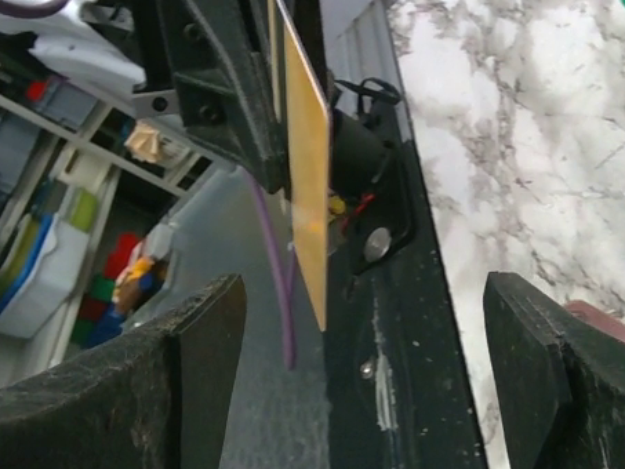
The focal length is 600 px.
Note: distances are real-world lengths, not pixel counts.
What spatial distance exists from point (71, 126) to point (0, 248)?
596mm

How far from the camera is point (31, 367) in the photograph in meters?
2.188

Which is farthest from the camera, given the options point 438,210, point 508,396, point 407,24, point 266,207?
point 266,207

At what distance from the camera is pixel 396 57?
0.607 m

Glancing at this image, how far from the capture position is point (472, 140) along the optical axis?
444 millimetres

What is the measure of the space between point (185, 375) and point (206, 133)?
139 millimetres

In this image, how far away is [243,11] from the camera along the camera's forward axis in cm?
19.6

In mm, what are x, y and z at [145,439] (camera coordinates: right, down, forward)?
(-24, 29, 91)

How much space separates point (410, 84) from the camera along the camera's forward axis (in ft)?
1.828

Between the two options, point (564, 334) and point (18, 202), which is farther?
point (18, 202)

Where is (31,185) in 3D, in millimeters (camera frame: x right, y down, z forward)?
(-1043, -188, 2394)

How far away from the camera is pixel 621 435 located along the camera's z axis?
63 mm

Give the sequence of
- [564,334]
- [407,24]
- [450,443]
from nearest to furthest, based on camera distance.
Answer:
[564,334] < [450,443] < [407,24]

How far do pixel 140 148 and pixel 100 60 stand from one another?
2.141 metres

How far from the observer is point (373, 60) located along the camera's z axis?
0.646m

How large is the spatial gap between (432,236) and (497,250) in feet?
0.219

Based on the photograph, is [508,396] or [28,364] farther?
[28,364]

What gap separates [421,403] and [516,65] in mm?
259

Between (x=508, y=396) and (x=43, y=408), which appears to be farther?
(x=508, y=396)

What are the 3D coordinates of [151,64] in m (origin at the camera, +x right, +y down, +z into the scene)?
(-0.061, -0.066, 0.238)

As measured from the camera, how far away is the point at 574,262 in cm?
31.8

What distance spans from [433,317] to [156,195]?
8.357ft

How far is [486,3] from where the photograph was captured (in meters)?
0.509
